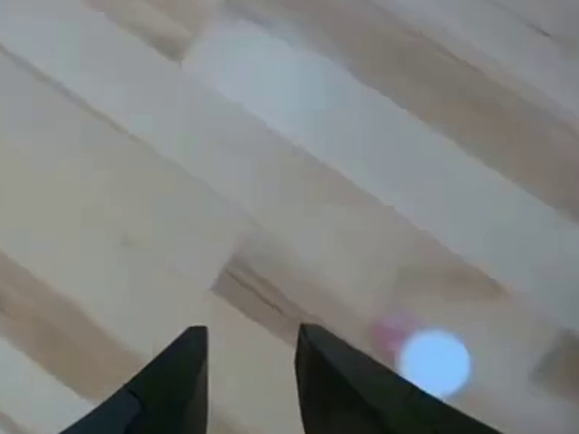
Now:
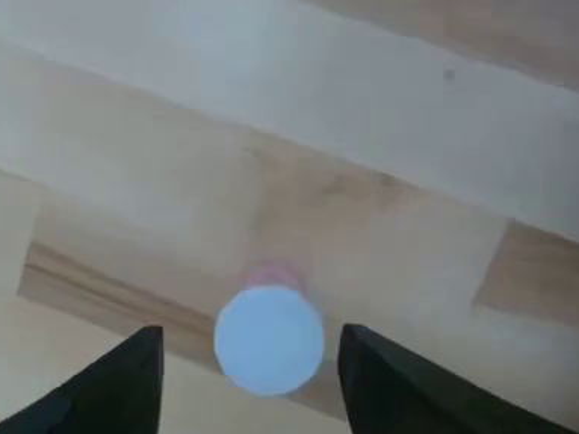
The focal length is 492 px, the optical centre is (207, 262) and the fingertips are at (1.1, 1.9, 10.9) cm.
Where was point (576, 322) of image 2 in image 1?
out of view
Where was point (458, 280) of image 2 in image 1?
[522, 361]
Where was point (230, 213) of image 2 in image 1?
[382, 275]
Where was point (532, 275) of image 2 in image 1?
[574, 372]
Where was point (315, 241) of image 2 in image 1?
[433, 309]
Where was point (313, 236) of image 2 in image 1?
[433, 306]
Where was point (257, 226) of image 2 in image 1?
[397, 289]
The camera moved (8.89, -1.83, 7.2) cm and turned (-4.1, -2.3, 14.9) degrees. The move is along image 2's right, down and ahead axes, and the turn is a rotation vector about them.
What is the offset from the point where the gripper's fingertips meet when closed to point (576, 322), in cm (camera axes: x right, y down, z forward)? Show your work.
In image 1: out of view, so can't triangulate
Depth by eye: about 17.3 cm
Right of the camera: about 13.2 cm
Down from the camera: about 2.1 cm
From the fingertips = (right, down, depth) - fingertips = (13.2, 2.1, 17.3) - (1.1, 1.9, 10.9) = (12.1, 0.2, 6.4) cm
Would the fingertips close on that exact spot? no
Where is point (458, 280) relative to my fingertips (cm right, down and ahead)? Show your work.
In image 1: (522, 361)
Lens distortion: small
With the camera's turn undone = (522, 361) rotated by (4.1, 2.3, -14.9) degrees = (559, 239)
Parallax in x = 559 - 458 = 101 px
Pixels from centre = 559 - 207 = 352 px
Depth = (focal length * move right - pixels from centre * move ahead) / parallax = (492 * 8.89 - 352 * 7.2) / 101 = (4373.88 - 2534.4) / 101 = 1839.48 / 101 = 18.2 cm
Right of the camera = (x - centre x) * depth / focal length = (458 - 207) * 18.2 / 492 = 9.3 cm
Down from the camera = (y - centre y) * depth / focal length = (280 - 262) * 18.2 / 492 = 0.7 cm
From the fingertips = (right, down, depth) - fingertips = (9.3, 0.7, 18.2) - (1.1, 1.9, 10.9) = (8.2, -1.2, 7.3) cm
Would the fingertips close on that exact spot? no
